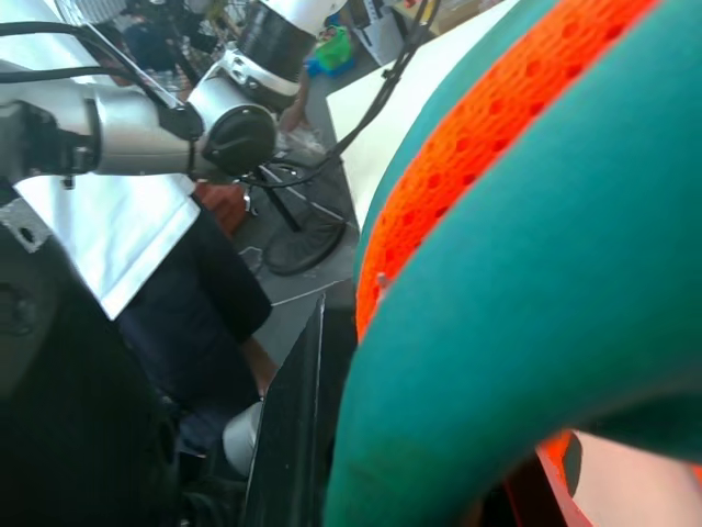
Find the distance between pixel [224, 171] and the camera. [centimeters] 36.5
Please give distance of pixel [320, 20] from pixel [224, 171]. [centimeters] 14.2
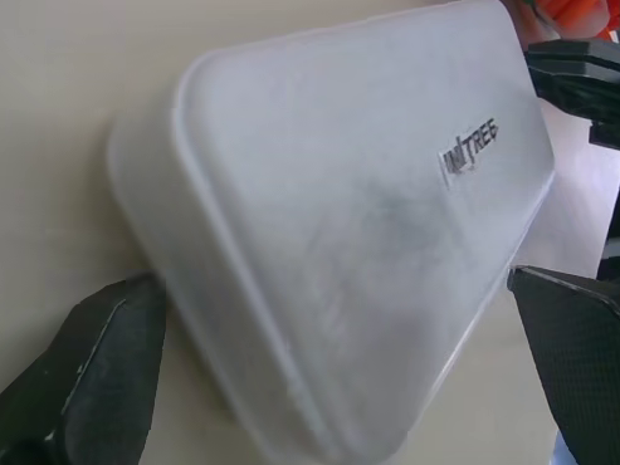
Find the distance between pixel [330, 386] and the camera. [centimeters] 7.9
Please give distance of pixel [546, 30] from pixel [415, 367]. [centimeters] 31.8
